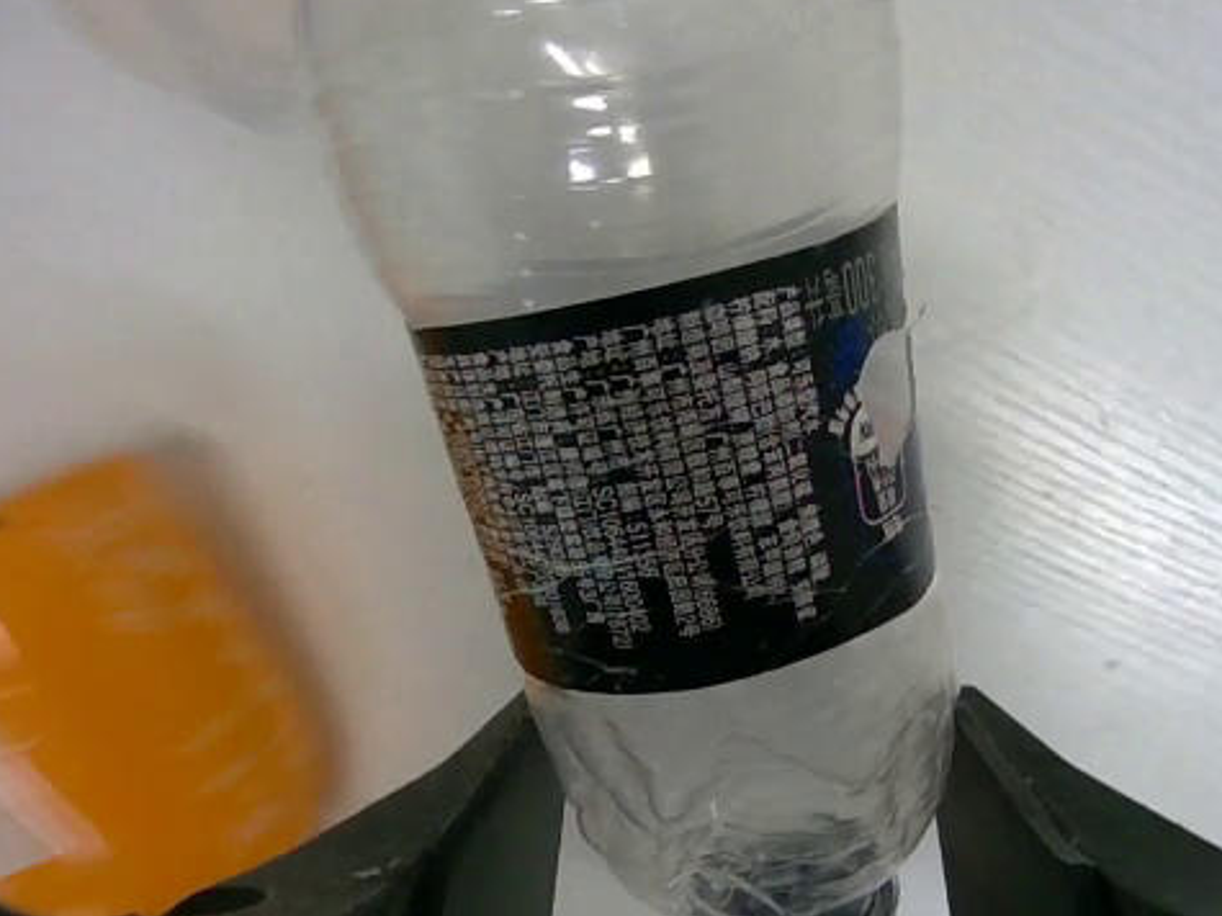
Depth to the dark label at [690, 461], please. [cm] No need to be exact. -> It's about 10 centimetres away.
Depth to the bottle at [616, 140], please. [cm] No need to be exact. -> It's about 10 centimetres away.
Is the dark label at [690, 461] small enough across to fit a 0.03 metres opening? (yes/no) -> no
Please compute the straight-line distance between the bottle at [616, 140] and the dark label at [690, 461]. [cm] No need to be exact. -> Straight line: 3 centimetres.
